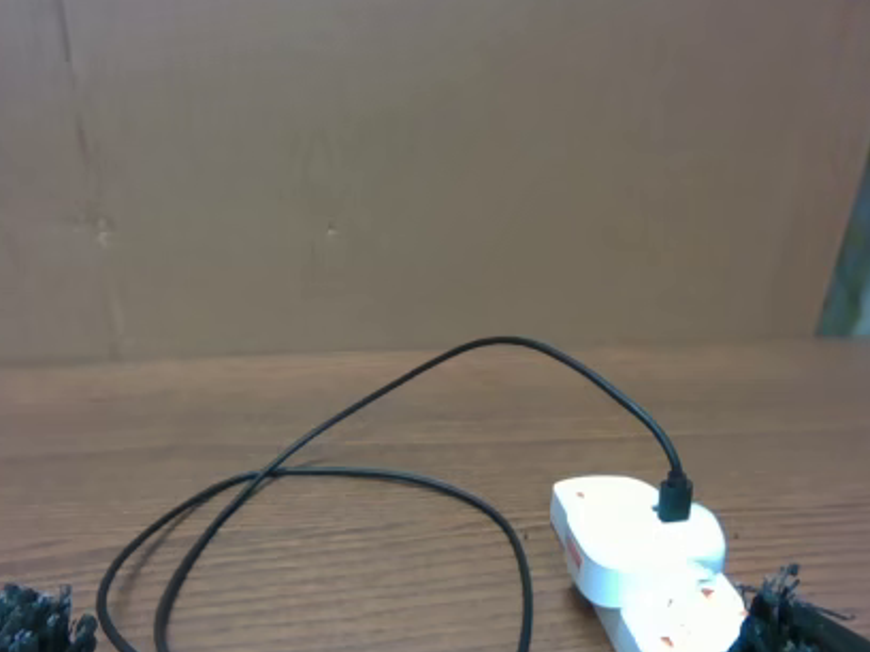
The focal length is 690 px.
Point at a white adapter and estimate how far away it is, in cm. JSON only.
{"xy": [642, 561], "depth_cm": 30.6}
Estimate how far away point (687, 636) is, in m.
0.30
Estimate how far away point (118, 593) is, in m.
0.36
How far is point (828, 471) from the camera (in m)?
0.46
